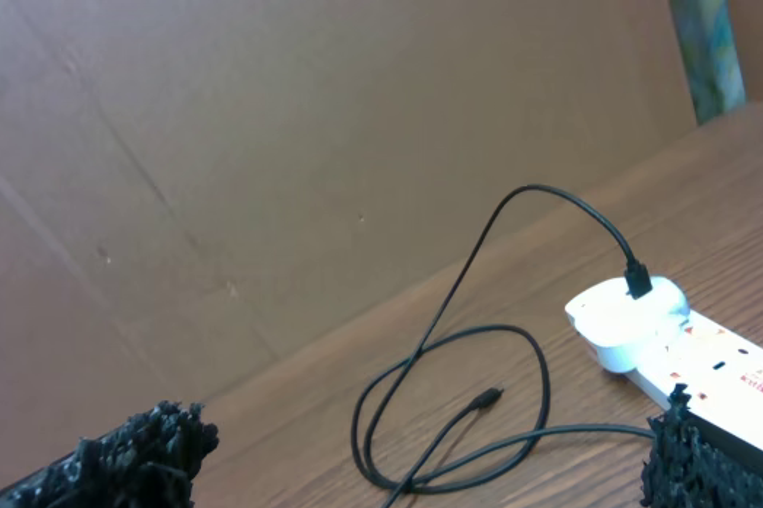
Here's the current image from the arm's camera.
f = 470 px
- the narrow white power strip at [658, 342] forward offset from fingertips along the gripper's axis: 18.1 cm
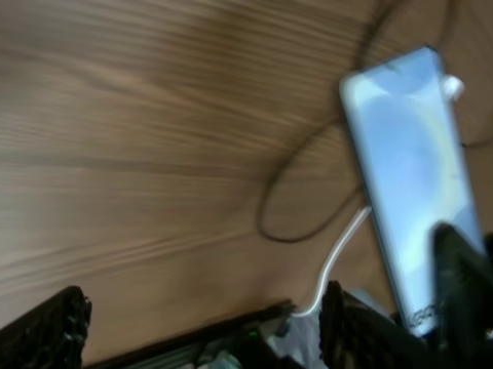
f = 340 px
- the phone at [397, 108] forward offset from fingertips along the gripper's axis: 11.5 cm
